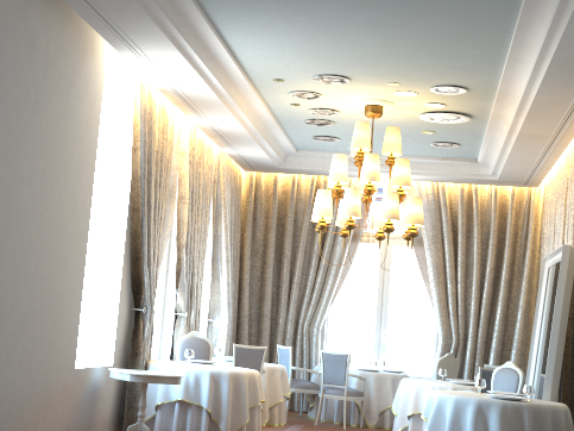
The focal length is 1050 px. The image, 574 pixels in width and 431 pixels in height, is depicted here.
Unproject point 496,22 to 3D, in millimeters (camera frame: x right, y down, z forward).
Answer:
(1907, -1775, 9865)

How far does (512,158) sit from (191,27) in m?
6.64

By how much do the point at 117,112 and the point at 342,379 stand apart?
18.6ft

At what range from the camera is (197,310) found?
15282 mm

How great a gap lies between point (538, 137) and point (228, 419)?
5331 millimetres

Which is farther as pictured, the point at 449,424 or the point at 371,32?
the point at 449,424

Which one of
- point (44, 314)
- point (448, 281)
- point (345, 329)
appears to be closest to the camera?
point (44, 314)

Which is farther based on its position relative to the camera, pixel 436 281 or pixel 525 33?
pixel 436 281

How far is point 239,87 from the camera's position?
42.6 ft

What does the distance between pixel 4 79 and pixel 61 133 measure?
1.48m

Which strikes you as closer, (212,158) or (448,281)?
(212,158)

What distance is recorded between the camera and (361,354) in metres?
24.9

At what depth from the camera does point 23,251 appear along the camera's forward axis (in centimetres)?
916

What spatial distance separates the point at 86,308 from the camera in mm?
12258

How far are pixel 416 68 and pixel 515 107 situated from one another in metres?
1.66

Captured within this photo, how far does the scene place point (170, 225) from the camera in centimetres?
1378

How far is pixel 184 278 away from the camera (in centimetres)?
1480

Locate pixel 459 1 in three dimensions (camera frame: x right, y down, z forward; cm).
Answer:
(149, -186, 934)

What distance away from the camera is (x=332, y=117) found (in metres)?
14.7

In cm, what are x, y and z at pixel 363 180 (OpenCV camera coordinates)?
(92, -43, 1300)

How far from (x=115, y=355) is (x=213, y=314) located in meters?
5.23

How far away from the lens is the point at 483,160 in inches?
669

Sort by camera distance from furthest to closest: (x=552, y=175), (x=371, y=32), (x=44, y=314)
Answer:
1. (x=552, y=175)
2. (x=371, y=32)
3. (x=44, y=314)
